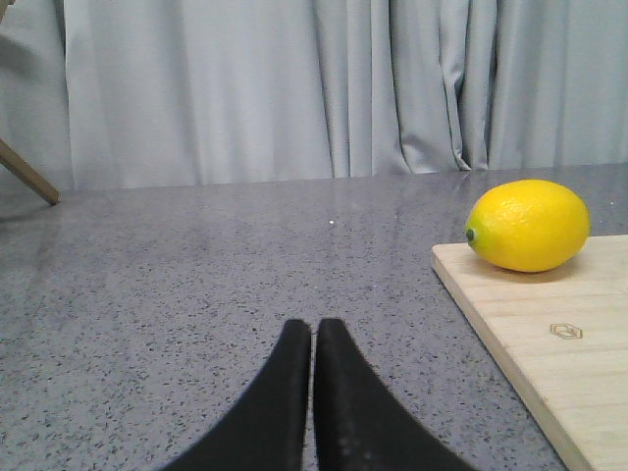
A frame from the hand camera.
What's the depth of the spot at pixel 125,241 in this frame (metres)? 0.492
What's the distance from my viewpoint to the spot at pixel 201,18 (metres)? 0.650
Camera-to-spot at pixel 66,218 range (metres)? 0.578
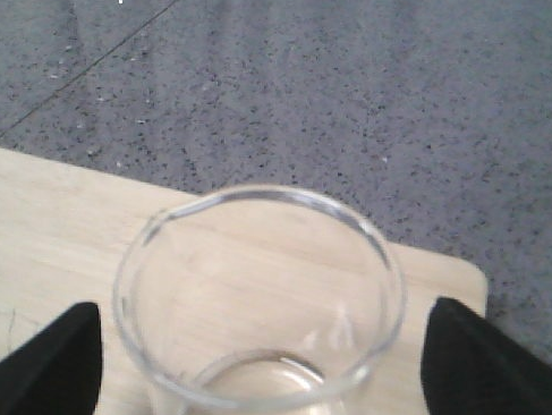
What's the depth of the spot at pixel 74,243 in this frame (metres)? 0.185
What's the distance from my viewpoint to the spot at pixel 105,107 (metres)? 0.279
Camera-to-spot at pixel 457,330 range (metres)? 0.101
